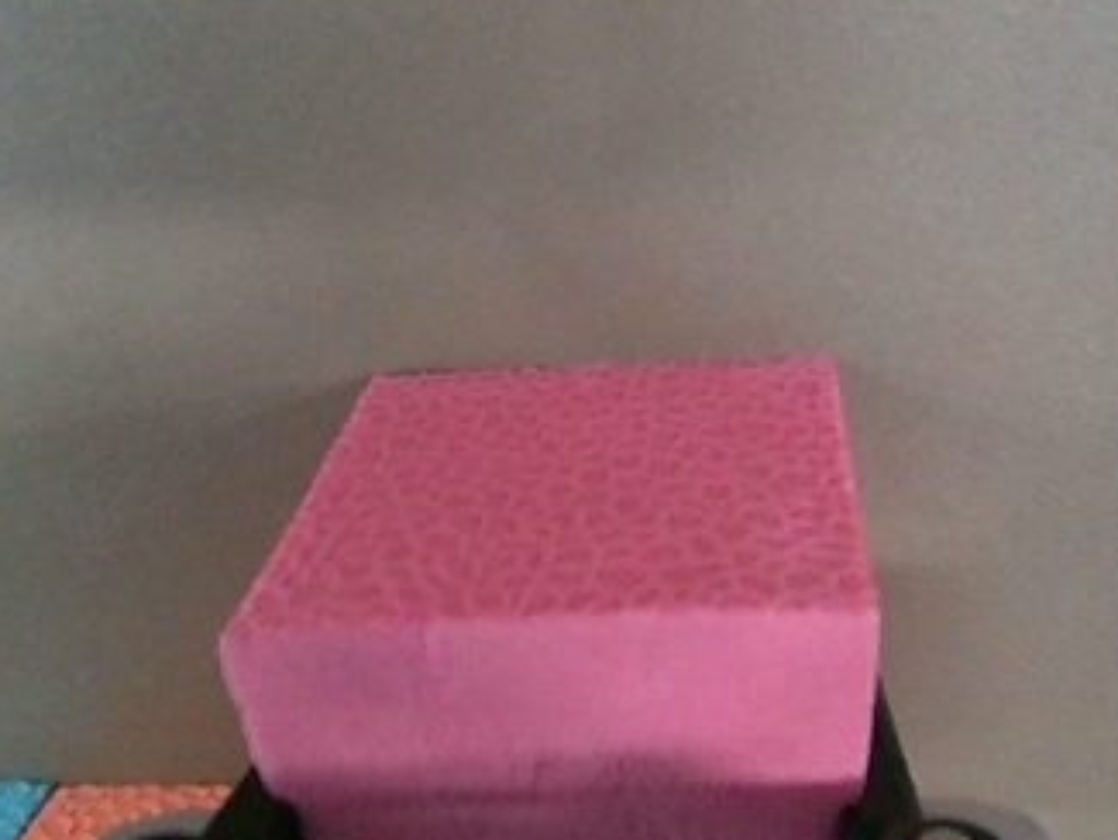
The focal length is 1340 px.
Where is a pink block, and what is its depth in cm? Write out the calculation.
Pixel: (555, 635)
Endpoints: (243, 718), (873, 704)
Span in pixels = √((873 − 243)² + (718 − 704)²) = 630 px
True span ≈ 5.6 cm
Depth = focal length × true span ÷ span in pixels = 1340 × 5.6 ÷ 630 = 11.9 cm
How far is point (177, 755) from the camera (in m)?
0.20
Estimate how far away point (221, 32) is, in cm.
16.2
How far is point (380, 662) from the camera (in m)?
0.12
